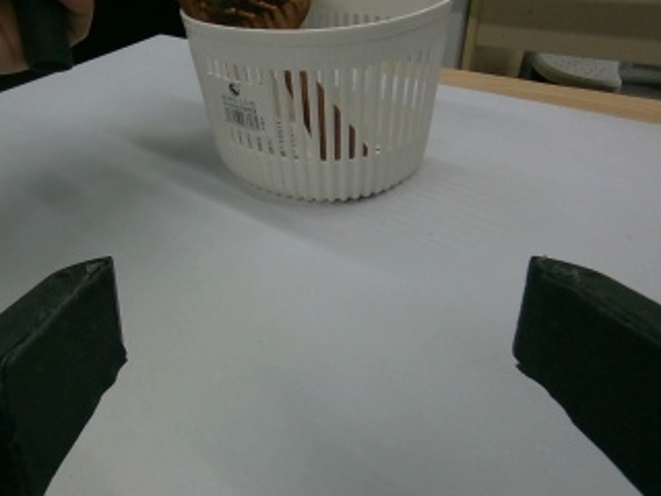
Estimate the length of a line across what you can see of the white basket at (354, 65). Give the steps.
True size ≈ 13.3 cm
Edge pixels: (205, 100), (432, 100)
Size in the image = 432 - 205 = 227 px
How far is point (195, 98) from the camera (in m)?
0.43
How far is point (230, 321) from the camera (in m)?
0.21
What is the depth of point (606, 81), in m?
1.56
